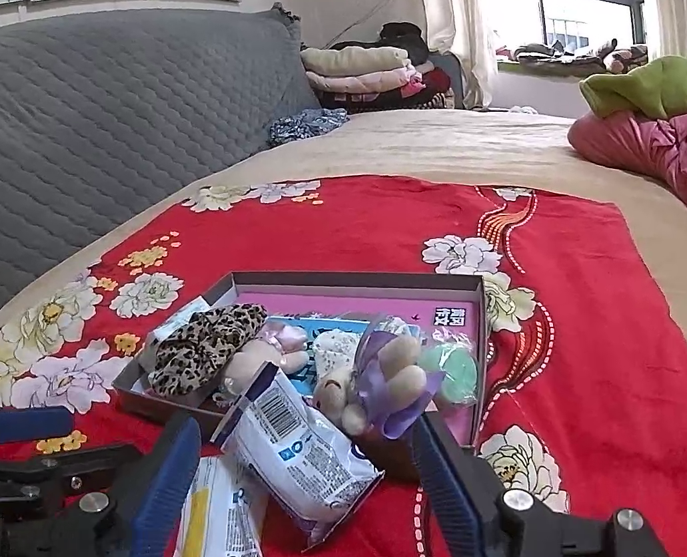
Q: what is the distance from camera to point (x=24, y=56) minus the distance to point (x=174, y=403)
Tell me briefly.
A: By about 11.5 inches.
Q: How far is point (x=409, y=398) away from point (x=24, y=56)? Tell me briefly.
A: About 38.4 inches, straight-line.
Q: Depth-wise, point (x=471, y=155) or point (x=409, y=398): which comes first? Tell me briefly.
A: The closer one is point (x=409, y=398).
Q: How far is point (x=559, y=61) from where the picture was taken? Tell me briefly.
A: It's about 88.4 inches away.
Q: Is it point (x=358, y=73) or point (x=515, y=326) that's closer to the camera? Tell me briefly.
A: Looks like point (x=515, y=326).
